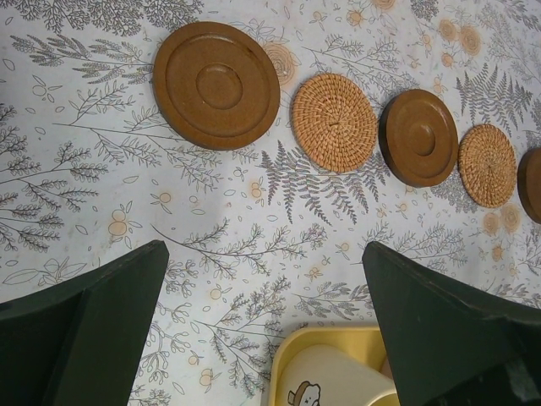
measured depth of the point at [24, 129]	229 millimeters
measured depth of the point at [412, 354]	102 millimeters
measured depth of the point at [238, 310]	280 millimeters
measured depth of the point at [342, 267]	324 millimeters
